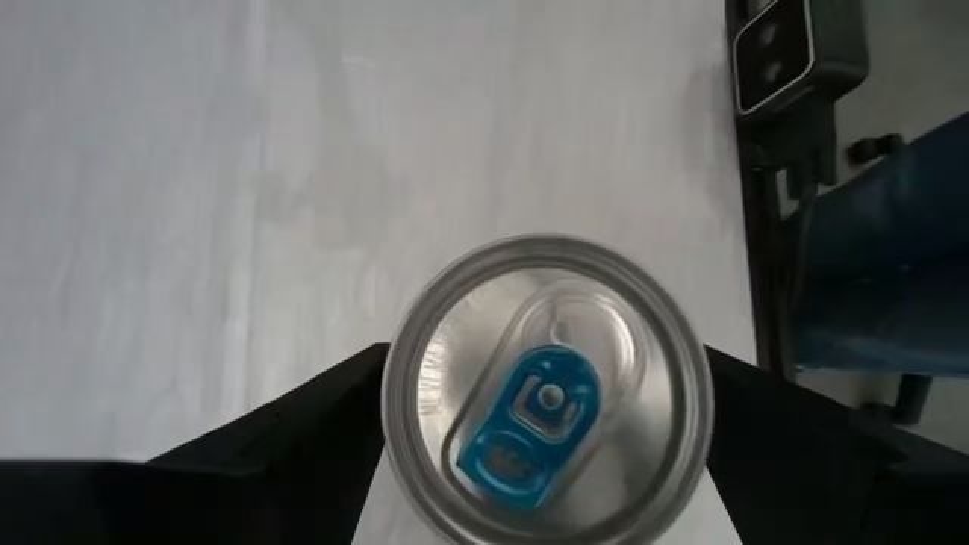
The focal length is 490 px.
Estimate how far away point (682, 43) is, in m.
0.246
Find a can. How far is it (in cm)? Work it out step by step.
Position in the image: (547, 411)
Endpoints: (383, 389), (710, 389)
Apparent size = 710 − 383 = 327 px
Real size ≈ 5.2 cm
Distance from the camera = focal length × real size / apparent size = 490 × 5.2 / 327 = 7.8 cm
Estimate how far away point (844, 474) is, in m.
0.062
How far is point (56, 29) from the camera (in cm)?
21.3
